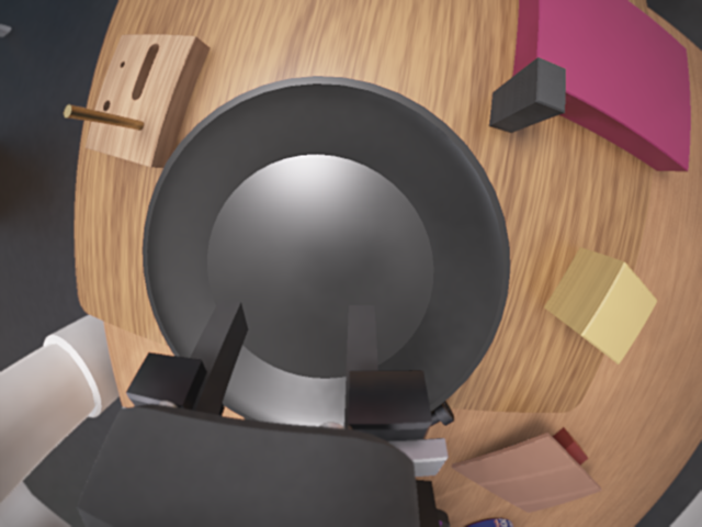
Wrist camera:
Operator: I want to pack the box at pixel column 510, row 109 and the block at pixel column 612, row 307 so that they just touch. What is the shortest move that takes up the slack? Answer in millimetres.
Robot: 85
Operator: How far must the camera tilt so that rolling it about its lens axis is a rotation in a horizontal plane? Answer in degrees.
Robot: 13
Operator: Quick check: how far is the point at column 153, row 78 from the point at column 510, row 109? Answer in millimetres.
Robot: 199
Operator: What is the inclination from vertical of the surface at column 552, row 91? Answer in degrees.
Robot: 90
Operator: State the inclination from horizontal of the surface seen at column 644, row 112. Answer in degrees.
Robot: 0
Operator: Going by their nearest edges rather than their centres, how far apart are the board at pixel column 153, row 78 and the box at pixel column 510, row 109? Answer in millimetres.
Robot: 174
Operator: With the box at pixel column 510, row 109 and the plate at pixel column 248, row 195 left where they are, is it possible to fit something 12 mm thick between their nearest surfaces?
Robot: yes
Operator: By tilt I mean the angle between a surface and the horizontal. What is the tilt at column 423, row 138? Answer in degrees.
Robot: 27
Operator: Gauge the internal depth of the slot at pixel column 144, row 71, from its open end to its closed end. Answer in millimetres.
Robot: 10
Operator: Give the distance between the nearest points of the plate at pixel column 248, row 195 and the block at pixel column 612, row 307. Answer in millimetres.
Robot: 39
